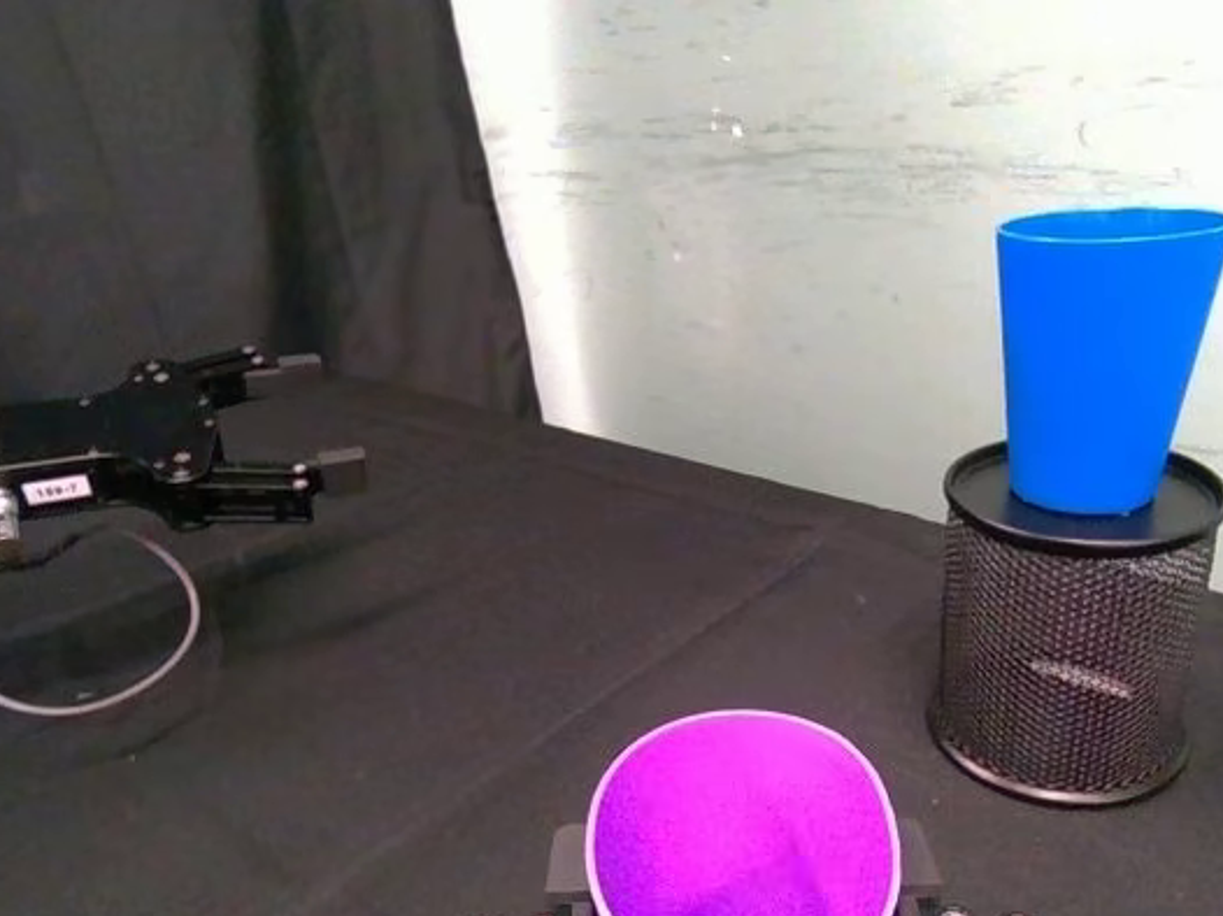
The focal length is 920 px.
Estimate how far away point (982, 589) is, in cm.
27.6
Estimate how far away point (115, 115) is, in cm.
71.8
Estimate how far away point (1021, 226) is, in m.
0.275
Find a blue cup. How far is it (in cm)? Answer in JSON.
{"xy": [1105, 289], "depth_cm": 23.4}
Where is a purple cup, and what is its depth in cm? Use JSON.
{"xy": [745, 849], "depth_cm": 17.1}
